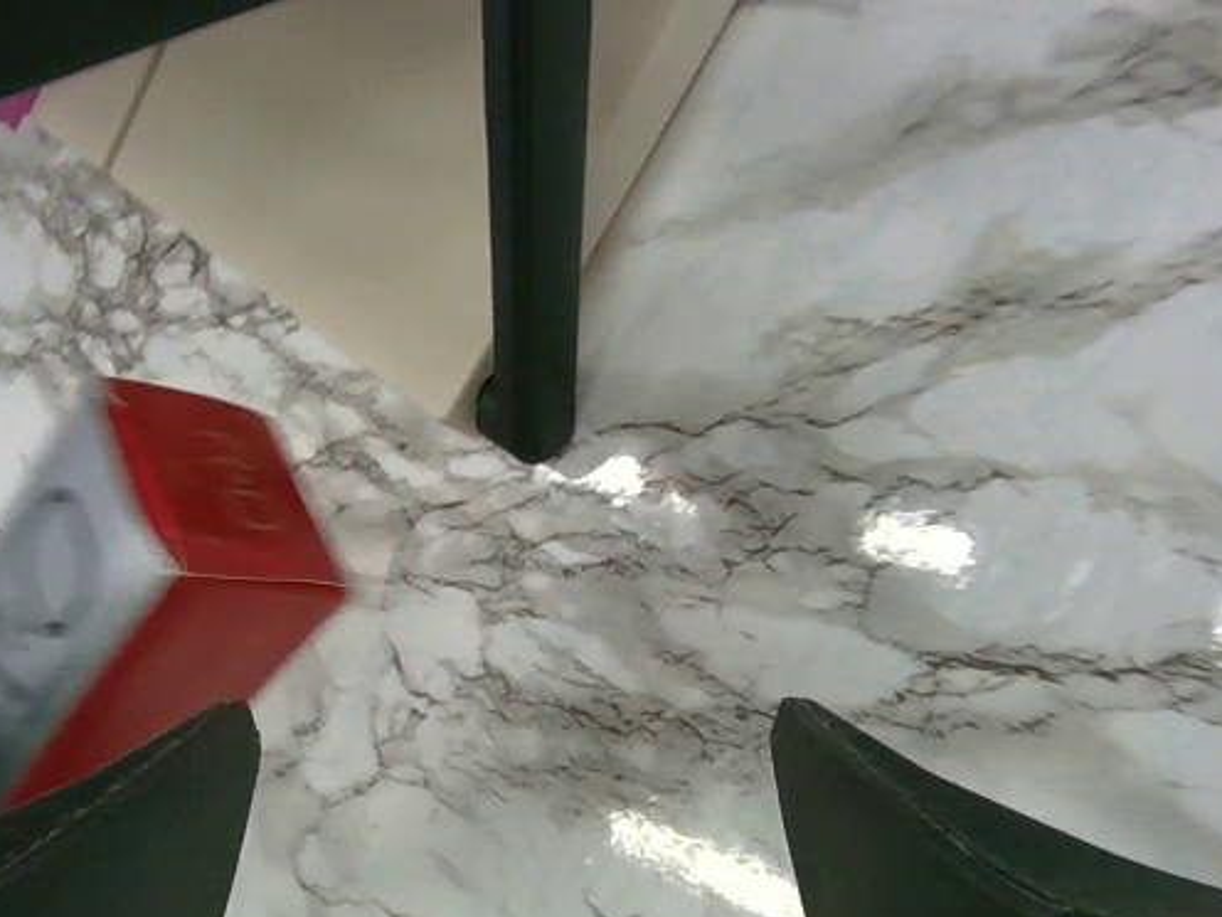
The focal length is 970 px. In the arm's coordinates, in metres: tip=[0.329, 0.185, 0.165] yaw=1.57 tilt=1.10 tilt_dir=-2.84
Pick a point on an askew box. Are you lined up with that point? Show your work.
Askew box: pixel (156, 573)
Spot straight below the gripper: (790, 726)
Error right in the picture ≈ -0.055 m
Error up in the picture ≈ 0.026 m
Picture right, in the arm's axes = (cos(yaw), sin(yaw)) = (cos(1.57), sin(1.57)) = (0.001, 1.000)
Picture up, in the arm's axes = (-sin(yaw), cos(yaw)) = (-1.000, 0.001)
Move = error right · picture right + error up · picture up = -0.055 · (0.001, 1.000) + 0.026 · (-1.000, 0.001) = (-0.026, -0.055) m
Goal = tip + move = (0.329, 0.185) + (-0.026, -0.055) = (0.303, 0.130) m
Length of the move = √((-0.026)² + (-0.055)²) = 0.061 m
Lined up (within 0.02 m)? 0.061 ≥ 0.02, so no
